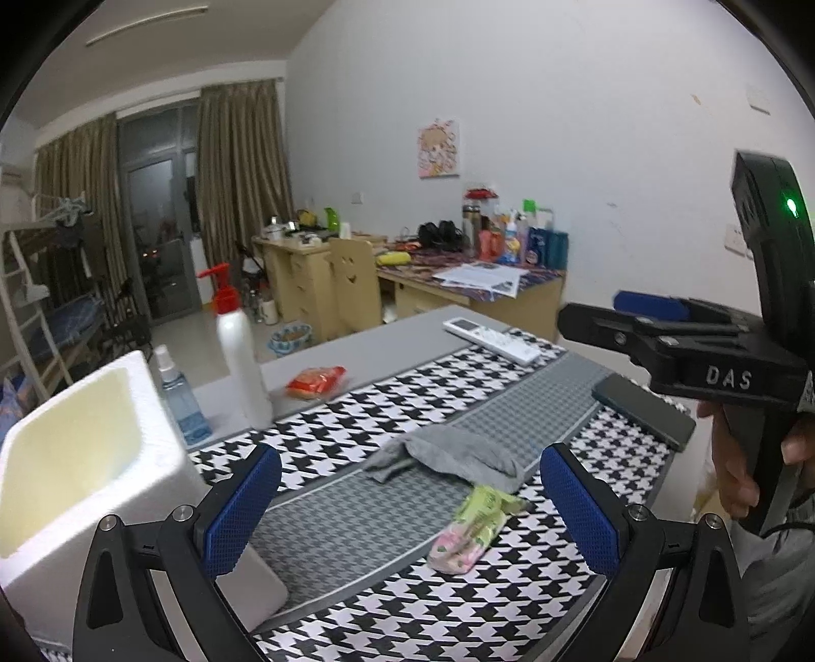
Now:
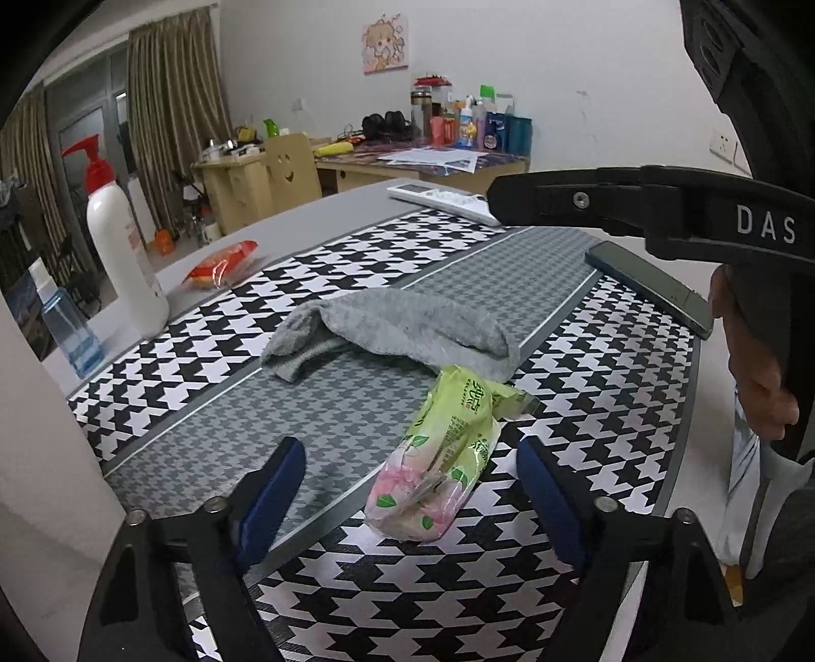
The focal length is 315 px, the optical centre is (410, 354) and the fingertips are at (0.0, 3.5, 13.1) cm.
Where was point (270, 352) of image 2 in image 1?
[372, 464]
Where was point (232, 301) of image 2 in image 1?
[328, 415]
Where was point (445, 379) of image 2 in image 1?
[476, 491]
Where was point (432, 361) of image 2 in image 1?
[470, 478]
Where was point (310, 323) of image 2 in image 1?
[399, 449]
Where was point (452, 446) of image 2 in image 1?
[477, 525]
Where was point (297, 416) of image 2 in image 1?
[385, 504]
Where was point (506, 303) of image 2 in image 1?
[524, 436]
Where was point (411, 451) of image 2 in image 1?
[456, 526]
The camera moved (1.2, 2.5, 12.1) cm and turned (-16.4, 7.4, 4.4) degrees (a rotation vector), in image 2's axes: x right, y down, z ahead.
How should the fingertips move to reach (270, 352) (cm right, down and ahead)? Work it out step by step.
Match in image 1: (372, 464)
Lens distortion: too large to triangulate
Depth by eye ≈ 16.4 cm
Right of the camera ≈ -7.8 cm
Down from the camera ≈ -0.2 cm
Offset = (right, down, depth) - fingertips = (-7.8, -0.2, 16.4) - (0.0, 3.5, 13.1) = (-7.8, -3.7, 3.3) cm
Between the fingers? no
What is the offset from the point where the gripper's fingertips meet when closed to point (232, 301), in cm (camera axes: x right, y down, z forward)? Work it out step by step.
Match in image 1: (328, 415)
Lens distortion: too large to triangulate
Depth by eye ≈ 24.4 cm
Right of the camera ≈ -15.8 cm
Down from the camera ≈ -4.8 cm
Offset = (right, down, depth) - fingertips = (-15.8, -4.8, 24.4) - (0.0, 3.5, 13.1) = (-15.8, -8.3, 11.3) cm
Between the fingers? no
